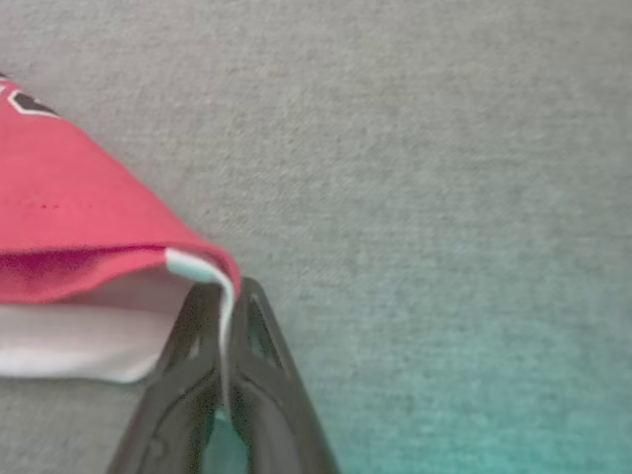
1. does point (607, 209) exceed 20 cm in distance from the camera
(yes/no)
no
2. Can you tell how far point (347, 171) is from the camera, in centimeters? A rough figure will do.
I'd say 12 cm.
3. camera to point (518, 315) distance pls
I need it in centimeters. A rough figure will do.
Somewhere near 10 cm.
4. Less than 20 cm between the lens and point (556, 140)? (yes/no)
yes
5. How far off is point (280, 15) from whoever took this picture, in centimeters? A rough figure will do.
15 cm.
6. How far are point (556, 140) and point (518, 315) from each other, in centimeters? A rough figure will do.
My estimate is 5 cm.
